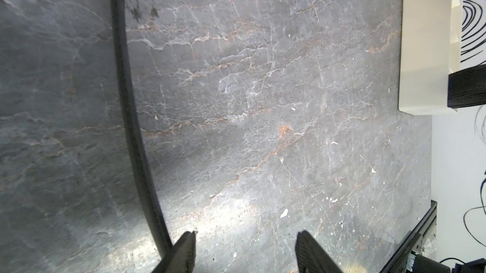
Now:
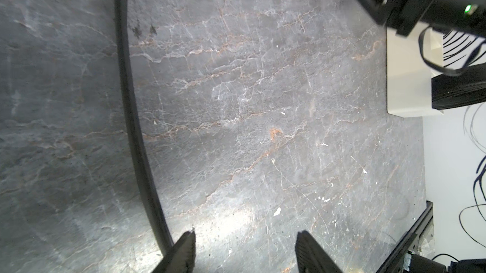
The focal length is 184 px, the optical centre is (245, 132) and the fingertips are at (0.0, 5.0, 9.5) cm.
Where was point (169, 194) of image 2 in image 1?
[171, 195]
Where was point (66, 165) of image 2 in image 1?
[56, 164]
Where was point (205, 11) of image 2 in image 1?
out of view
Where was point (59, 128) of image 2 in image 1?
[48, 122]
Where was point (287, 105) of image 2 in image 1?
[298, 100]
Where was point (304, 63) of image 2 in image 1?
[317, 55]
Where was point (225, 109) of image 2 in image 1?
[233, 103]
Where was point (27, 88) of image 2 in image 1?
[8, 75]
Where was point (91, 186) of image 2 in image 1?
[85, 188]
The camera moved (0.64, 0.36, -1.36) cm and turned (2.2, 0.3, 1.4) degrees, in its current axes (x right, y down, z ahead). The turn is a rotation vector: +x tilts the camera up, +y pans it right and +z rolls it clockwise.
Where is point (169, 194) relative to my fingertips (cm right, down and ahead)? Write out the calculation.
In image 1: (171, 195)
Lens distortion: small
Corrected for the turn = (171, 195) rotated by (-2.2, -0.3, -1.4) degrees = (170, 205)
Shift in y = 205 - 194 = 11 px
Pixels from centre = 205 - 132 = 73 px
Depth = (focal length × move down - pixels from centre × move ahead) / shift = (184 × 0.36 - 73 × (-1.36)) / 11 = (66.24 - (-99.28)) / 11 = 165.52 / 11 = 15.0 cm
Right of the camera ≈ -6.2 cm
Down from the camera ≈ 4.7 cm
Offset = (right, down, depth) - fingertips = (-6.2, 4.7, 15.0) - (0.0, 5.0, 9.5) = (-6.2, -0.3, 5.5) cm
Between the fingers? no
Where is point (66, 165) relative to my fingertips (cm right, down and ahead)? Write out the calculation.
In image 1: (56, 164)
Lens distortion: small
Corrected for the turn = (56, 164) rotated by (-2.2, -0.3, -1.4) degrees = (53, 176)
Shift in x = 53 - 66 = -13 px
Pixels from centre = 53 - 245 = -192 px
Depth = (focal length × move right - pixels from centre × move ahead) / shift = (184 × 0.64 - (-192) × (-1.36)) / (-13) = (117.76 - 261.12) / (-13) = -143.36 / (-13) = 11.0 cm
Right of the camera ≈ -10.7 cm
Down from the camera ≈ 1.8 cm
Offset = (right, down, depth) - fingertips = (-10.7, 1.8, 11.0) - (0.0, 5.0, 9.5) = (-10.7, -3.2, 1.5) cm
Between the fingers? no
